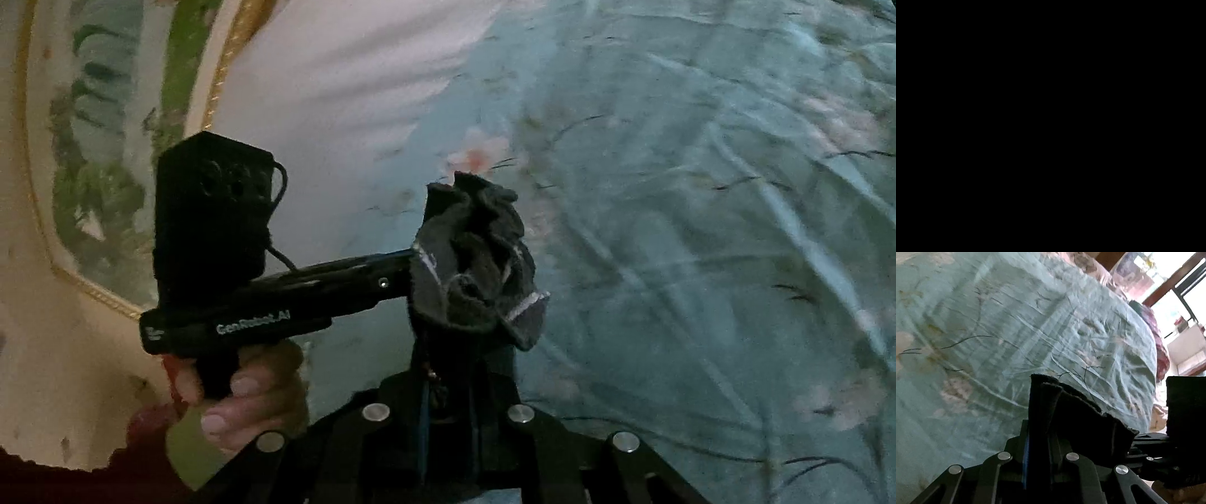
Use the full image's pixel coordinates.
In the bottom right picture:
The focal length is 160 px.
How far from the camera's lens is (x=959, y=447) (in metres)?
0.181

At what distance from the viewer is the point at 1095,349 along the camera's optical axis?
1.180 ft

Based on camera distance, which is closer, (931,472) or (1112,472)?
(1112,472)

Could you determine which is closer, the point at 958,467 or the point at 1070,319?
the point at 958,467

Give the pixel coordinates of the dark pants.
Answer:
(1083, 419)

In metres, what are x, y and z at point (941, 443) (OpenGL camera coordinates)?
(-0.148, -0.090, -0.170)

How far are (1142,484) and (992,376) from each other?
236 mm

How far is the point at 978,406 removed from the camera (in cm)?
21.7

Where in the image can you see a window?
[1197, 299]

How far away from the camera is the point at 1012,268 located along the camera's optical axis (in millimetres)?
342

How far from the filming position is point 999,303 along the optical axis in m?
0.289

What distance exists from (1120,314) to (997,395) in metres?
0.484

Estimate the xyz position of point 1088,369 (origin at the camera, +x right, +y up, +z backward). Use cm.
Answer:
(7.8, 1.8, -32.5)

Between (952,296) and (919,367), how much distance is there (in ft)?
0.515

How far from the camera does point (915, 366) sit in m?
0.182

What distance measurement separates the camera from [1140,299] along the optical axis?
2042 mm

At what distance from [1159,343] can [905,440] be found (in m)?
1.611

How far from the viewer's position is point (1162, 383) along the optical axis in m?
1.339

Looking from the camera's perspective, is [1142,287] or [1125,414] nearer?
[1125,414]
